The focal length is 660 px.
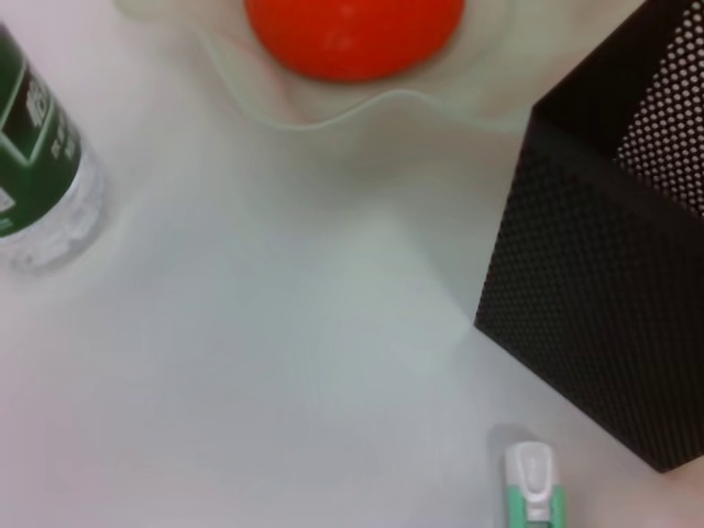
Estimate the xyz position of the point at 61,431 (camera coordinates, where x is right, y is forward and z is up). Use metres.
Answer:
(-0.095, 0.213, -0.053)

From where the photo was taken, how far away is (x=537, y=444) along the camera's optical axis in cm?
19.7

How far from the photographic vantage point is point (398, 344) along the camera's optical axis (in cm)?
21.9

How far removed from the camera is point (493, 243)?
0.233 meters

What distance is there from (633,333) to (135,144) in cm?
19.6

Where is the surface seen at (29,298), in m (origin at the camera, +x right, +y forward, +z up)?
(-0.115, 0.235, -0.012)

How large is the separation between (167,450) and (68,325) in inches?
2.30

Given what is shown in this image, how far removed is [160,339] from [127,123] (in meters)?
0.095

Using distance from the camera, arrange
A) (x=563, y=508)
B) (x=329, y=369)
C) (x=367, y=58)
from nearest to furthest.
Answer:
1. (x=563, y=508)
2. (x=329, y=369)
3. (x=367, y=58)

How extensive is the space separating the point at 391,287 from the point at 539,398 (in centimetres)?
6.0

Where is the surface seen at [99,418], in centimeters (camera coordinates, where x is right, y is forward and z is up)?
(-8.3, 21.4, -4.9)

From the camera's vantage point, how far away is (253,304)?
229 mm

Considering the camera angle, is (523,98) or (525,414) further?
(523,98)

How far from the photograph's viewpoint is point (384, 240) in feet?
0.776

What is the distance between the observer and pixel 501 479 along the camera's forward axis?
0.651 ft

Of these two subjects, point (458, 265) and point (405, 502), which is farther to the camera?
point (458, 265)

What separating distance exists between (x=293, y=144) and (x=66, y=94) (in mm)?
99

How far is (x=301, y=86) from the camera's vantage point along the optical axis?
26.6 centimetres

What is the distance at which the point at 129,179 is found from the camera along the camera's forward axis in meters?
0.255

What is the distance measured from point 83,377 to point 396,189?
126 mm

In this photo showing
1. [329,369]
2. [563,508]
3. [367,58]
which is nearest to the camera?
[563,508]

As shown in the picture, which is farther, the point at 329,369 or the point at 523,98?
the point at 523,98

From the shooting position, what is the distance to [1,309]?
0.767ft
